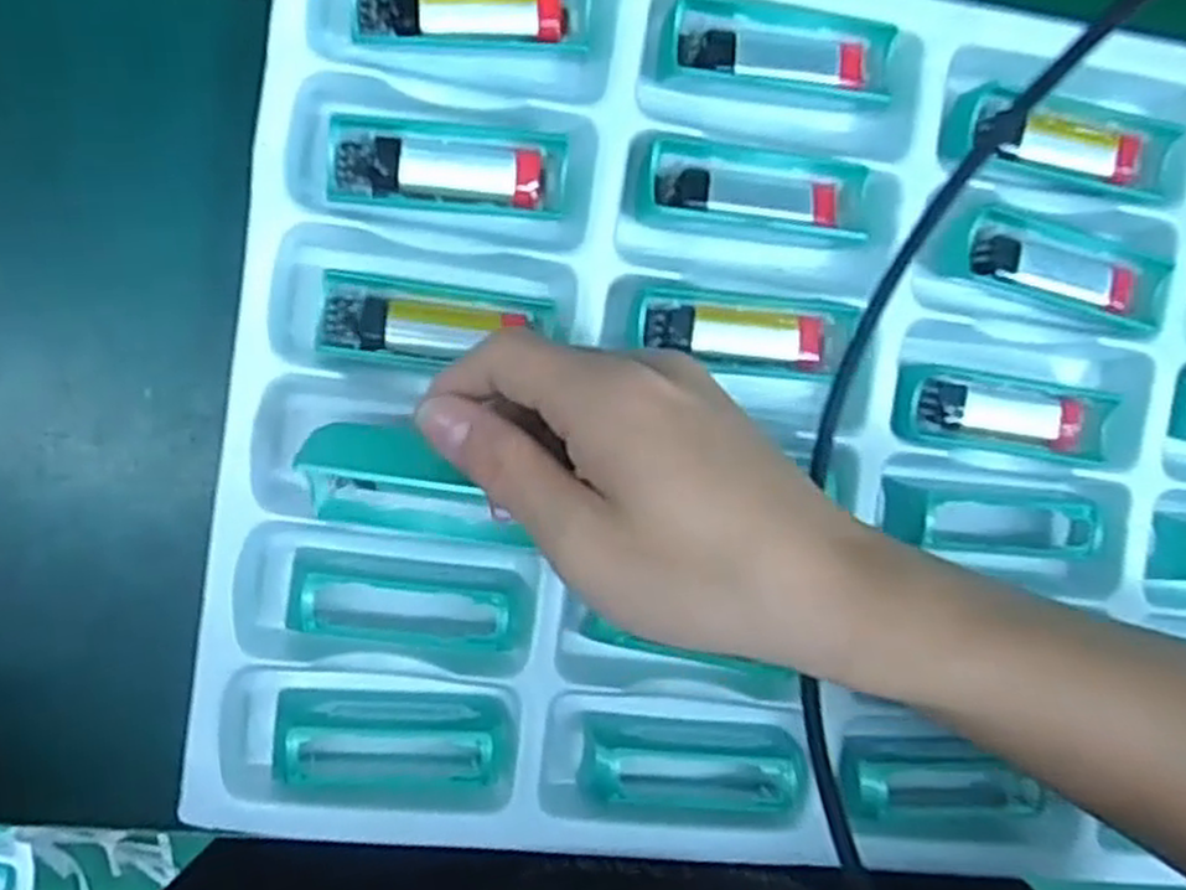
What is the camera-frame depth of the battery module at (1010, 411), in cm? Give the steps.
Opposite edges: (912, 402), (1087, 430)
Actual size across the view ≈ 6.7 cm
Apparent size = √((1087 − 912)² + (430 − 402)²) = 177 px
Focal length ≈ 970 px
Depth = focal length × actual size / apparent size = 970 × 6.7 / 177 = 36.7 cm
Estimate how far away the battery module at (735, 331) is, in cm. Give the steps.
Opposite edges: (642, 327), (825, 341)
Actual size across the view ≈ 6.5 cm
Apparent size = √((825 − 642)² + (341 − 327)²) = 184 px
Depth = focal length × actual size / apparent size = 970 × 6.5 / 184 = 34.3 cm
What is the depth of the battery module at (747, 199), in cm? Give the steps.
Opposite edges: (652, 182), (841, 204)
Actual size across the view ≈ 6.7 cm
Apparent size = √((841 − 652)² + (204 − 182)²) = 190 px
Depth = focal length × actual size / apparent size = 970 × 6.7 / 190 = 34.2 cm
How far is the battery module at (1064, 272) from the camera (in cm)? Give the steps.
Opposite edges: (969, 250), (1138, 295)
Actual size across the view ≈ 6.5 cm
Apparent size = √((1138 − 969)² + (295 − 250)²) = 175 px
Depth = focal length × actual size / apparent size = 970 × 6.5 / 175 = 36.0 cm
